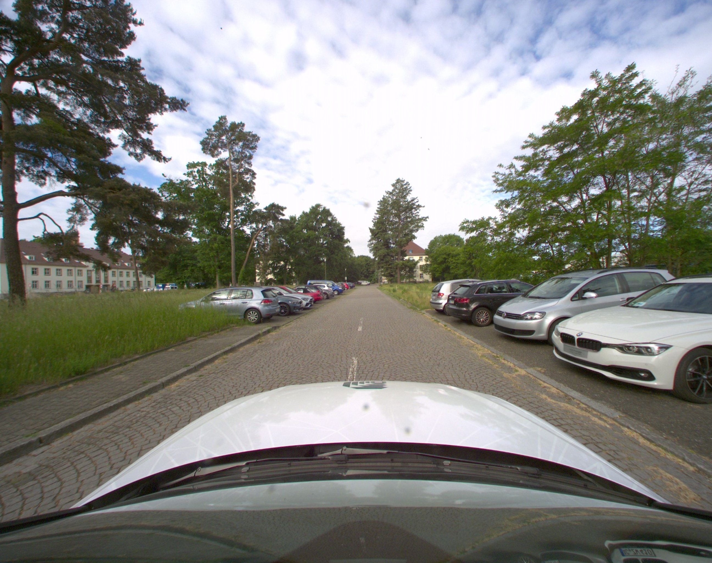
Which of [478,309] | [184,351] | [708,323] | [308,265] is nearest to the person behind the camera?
[708,323]

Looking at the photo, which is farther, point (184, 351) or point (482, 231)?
point (482, 231)

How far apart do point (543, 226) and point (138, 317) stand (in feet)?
47.0

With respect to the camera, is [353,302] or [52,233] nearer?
[52,233]

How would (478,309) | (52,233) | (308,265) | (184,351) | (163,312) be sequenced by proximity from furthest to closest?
(308,265) > (52,233) > (478,309) > (163,312) > (184,351)

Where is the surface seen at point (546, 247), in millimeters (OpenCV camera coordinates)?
(9847, -1688, 14167)

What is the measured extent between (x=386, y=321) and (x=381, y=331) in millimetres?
2152

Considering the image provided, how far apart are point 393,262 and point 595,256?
62602 millimetres

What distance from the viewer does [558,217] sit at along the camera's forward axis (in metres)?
12.3

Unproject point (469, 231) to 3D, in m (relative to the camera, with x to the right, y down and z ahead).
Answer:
(6.21, -2.72, 15.19)

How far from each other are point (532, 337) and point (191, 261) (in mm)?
84675

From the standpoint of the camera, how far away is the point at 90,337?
516 cm

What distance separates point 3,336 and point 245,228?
204 feet

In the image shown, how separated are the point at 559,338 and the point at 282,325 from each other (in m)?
8.60

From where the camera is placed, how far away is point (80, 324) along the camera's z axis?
5344 mm

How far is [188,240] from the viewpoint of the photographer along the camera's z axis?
11.5 m

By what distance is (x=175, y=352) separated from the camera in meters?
5.98

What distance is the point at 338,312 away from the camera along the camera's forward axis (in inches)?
539

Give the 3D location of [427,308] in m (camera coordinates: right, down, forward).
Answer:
(3.52, 1.49, 14.16)

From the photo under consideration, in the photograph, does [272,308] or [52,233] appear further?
[52,233]

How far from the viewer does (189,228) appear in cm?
1250

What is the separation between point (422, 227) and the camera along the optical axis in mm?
69474

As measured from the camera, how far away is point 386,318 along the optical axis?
10971mm
